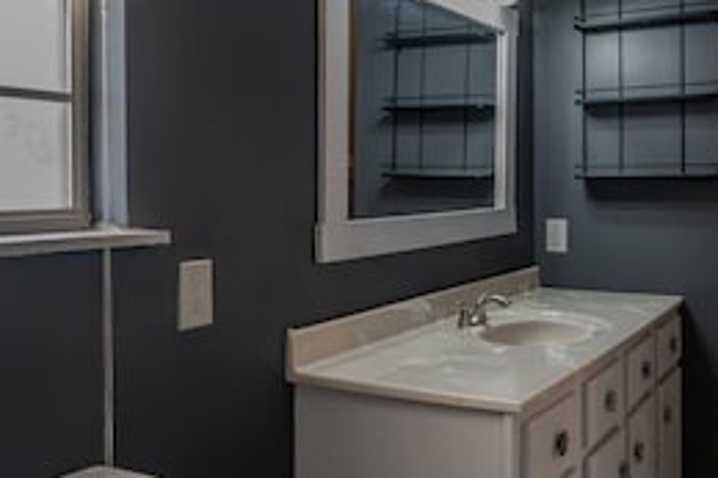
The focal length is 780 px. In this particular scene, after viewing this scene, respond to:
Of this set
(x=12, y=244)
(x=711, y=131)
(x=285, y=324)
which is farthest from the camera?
(x=711, y=131)

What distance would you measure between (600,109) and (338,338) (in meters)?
1.52

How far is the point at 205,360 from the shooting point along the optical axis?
5.20ft

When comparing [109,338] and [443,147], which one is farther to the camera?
[443,147]

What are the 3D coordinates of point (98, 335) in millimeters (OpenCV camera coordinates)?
(-442, 162, 1386)

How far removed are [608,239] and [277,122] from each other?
1601mm

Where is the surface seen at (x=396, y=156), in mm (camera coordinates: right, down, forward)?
(110, -234, 2148)

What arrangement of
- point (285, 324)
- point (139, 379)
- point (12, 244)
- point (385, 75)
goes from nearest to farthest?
point (12, 244) → point (139, 379) → point (285, 324) → point (385, 75)

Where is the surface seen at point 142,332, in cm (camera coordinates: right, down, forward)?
(-39, 17, 146)

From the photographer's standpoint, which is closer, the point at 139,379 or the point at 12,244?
the point at 12,244

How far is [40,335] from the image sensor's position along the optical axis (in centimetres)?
130

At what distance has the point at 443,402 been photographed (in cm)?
155

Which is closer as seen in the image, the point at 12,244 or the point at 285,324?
the point at 12,244

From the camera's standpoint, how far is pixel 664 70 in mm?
2704

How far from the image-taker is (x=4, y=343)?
4.12 feet

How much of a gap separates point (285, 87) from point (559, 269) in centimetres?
160

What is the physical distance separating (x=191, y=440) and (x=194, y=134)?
0.59m

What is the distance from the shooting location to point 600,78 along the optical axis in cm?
283

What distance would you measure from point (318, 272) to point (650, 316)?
1.10 metres

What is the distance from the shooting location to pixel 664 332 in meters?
2.50

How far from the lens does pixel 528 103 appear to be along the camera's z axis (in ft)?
9.62

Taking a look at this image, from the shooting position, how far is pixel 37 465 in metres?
1.31

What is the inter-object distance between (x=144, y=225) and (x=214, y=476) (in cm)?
53
